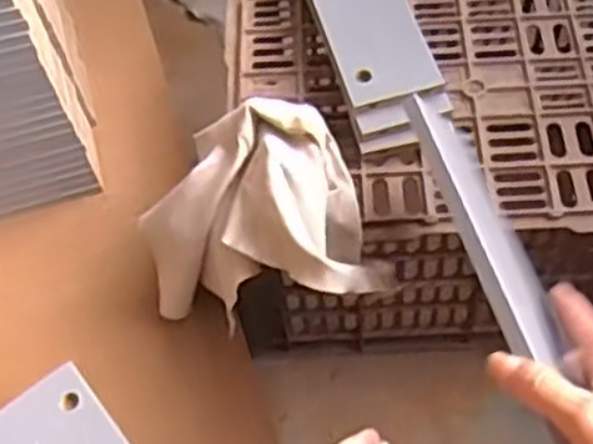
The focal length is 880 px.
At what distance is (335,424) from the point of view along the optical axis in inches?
34.78

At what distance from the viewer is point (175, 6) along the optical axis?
1.16m

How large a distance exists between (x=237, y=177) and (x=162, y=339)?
0.17m

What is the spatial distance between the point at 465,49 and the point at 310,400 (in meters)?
0.38

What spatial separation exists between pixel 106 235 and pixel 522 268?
1.340ft

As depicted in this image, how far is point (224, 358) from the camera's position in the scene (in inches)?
30.09

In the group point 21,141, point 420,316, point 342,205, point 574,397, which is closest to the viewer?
point 574,397

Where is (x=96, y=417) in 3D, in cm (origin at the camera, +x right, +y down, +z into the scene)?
(-15.1, 14.8, 69.1)

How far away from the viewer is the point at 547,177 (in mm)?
733

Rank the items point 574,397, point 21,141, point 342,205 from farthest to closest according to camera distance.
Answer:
1. point 21,141
2. point 342,205
3. point 574,397

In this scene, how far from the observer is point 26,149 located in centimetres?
80.1

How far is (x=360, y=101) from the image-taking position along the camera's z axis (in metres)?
0.74

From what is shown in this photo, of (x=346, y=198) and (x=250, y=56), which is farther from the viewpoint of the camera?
(x=250, y=56)

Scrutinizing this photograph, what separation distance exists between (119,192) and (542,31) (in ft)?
1.42

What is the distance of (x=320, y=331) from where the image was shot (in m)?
0.89

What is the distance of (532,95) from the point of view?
771mm

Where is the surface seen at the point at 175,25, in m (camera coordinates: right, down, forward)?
(-0.156, -0.254, 1.138)

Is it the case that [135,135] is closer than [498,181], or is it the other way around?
[498,181]

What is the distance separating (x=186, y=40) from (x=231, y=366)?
1.668 feet

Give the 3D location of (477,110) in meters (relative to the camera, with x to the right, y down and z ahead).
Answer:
(0.160, -0.099, 0.765)

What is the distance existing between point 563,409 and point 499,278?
0.10 m

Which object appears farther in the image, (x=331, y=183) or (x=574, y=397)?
(x=331, y=183)

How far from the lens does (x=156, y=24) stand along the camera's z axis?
1.14m
